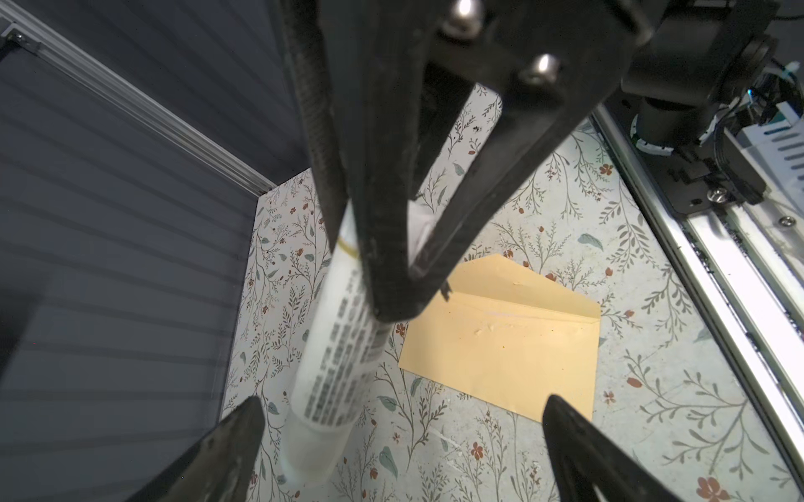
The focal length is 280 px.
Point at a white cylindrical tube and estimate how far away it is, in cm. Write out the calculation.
Location: (335, 361)
Edges: (306, 339), (379, 362)
Size in the image = √((379 - 306)² + (362 - 339)²) = 77 px
True size ≈ 2.4 cm
Distance from the camera = focal length · true size / size in the image = 280 · 2.4 / 77 = 8.7 cm
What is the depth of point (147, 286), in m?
0.505
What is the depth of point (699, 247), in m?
0.281
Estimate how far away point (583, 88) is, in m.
0.061
